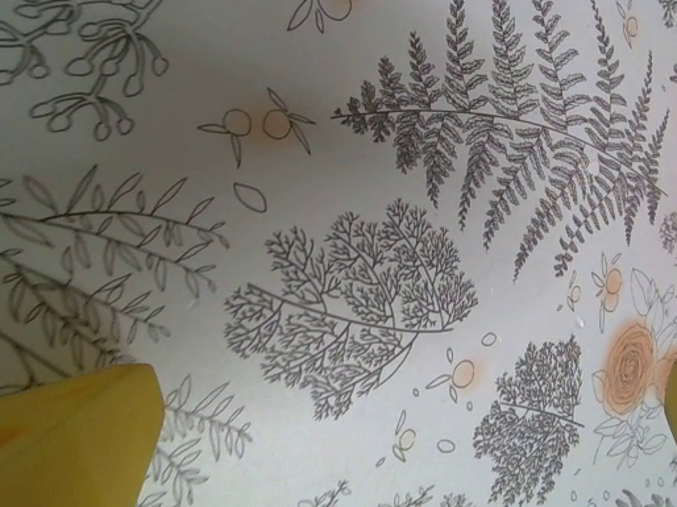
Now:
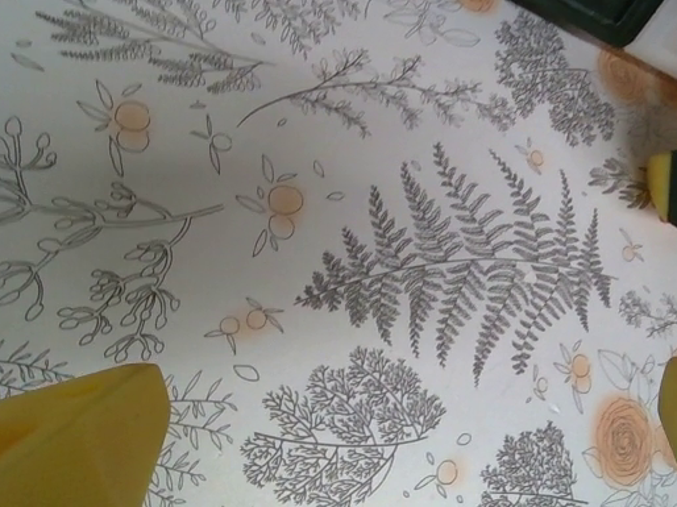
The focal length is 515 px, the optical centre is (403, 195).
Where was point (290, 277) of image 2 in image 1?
[333, 77]
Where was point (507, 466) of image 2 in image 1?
[523, 377]
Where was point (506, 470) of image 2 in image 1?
[521, 381]
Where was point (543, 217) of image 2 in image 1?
[621, 101]
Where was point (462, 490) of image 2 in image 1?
[474, 396]
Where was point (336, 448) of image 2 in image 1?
[348, 324]
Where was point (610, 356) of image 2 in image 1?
[640, 277]
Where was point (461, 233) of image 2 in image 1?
[540, 90]
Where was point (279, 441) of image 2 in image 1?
[279, 302]
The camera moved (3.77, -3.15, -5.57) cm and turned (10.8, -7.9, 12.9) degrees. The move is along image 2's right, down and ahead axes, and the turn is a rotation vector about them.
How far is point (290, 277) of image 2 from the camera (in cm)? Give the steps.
Same point in image 1: (333, 77)
Lens distortion: small
With the camera's turn undone = (333, 77) rotated by (-10.8, 7.9, -12.9) degrees = (392, 186)
Shift in x = 392 - 290 = 102 px
Pixels from centre = 392 - 403 = -11 px
Depth = (focal length × move right - pixels from centre × move ahead) / shift = (515 × 3.77 - (-11) × (-5.57)) / 102 = (1941.55 - 61.27) / 102 = 1880.28 / 102 = 18.4 cm
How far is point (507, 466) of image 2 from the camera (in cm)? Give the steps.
Same point in image 1: (523, 377)
Lens distortion: small
With the camera's turn undone = (523, 377) rotated by (-10.8, 7.9, -12.9) degrees = (671, 462)
Shift in x = 671 - 507 = 164 px
Pixels from centre = 671 - 403 = 268 px
Depth = (focal length × move right - pixels from centre × move ahead) / shift = (515 × 3.77 - 268 × (-5.57)) / 164 = (1941.55 - (-1492.76)) / 164 = 3434.31 / 164 = 20.9 cm
